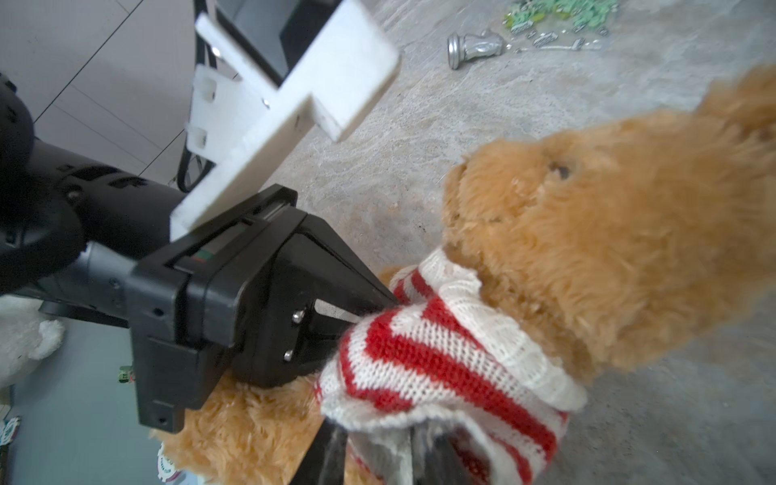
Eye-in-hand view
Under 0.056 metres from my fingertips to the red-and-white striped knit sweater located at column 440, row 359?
Yep
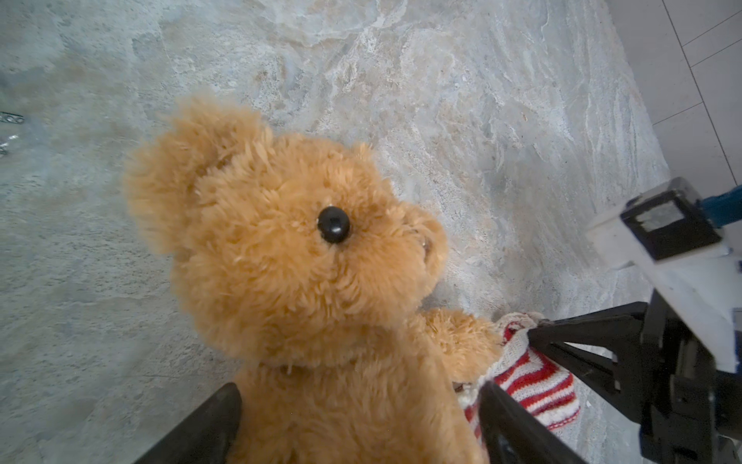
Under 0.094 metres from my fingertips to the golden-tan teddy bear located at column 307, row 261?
Yep
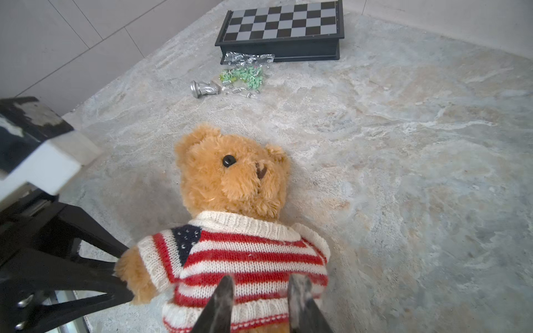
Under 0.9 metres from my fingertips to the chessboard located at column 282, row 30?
Yep
